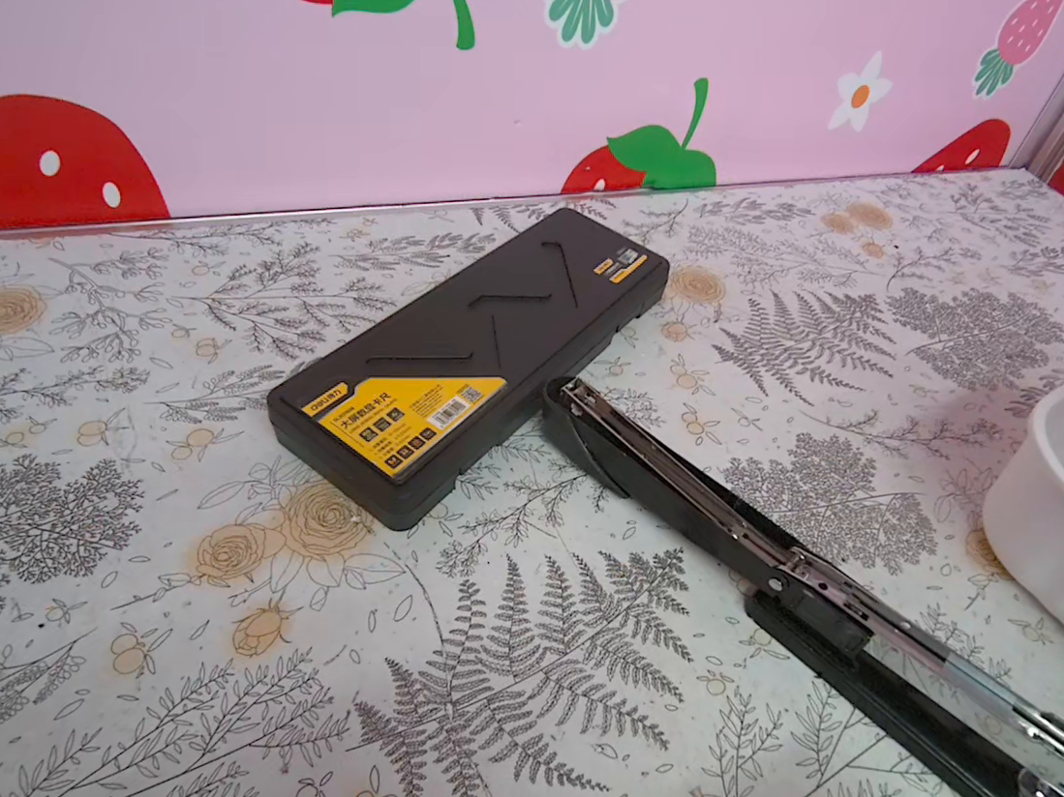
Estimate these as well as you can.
Pulling the black stapler to centre it in the picture: is the leading edge its right or left side?
A. right B. left
=> B.
I want a half-size crop that excludes the black stapler. Which half do I discard, left or right?
A. left B. right
=> B.
